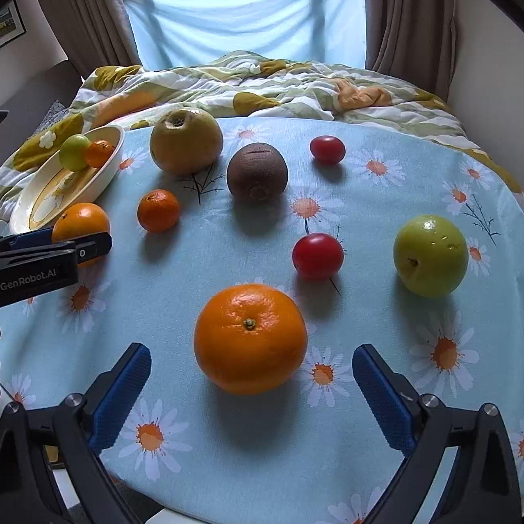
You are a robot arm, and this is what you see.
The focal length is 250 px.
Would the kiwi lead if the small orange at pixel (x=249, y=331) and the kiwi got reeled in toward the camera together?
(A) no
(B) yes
(A) no

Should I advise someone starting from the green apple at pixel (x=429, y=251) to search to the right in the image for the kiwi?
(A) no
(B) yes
(A) no

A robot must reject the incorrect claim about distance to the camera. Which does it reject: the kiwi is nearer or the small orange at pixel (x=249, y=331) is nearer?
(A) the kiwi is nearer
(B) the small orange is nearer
(A) the kiwi is nearer

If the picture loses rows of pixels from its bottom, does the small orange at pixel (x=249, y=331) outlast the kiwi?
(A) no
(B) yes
(A) no

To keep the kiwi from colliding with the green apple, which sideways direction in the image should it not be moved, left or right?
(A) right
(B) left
(A) right

